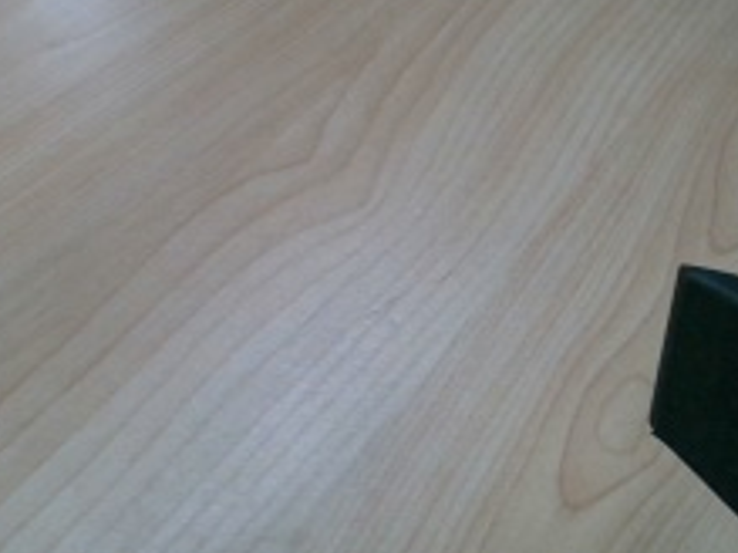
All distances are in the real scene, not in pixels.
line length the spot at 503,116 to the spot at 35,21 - 0.179 meters
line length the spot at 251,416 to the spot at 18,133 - 0.129 meters
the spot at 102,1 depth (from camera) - 0.273 meters
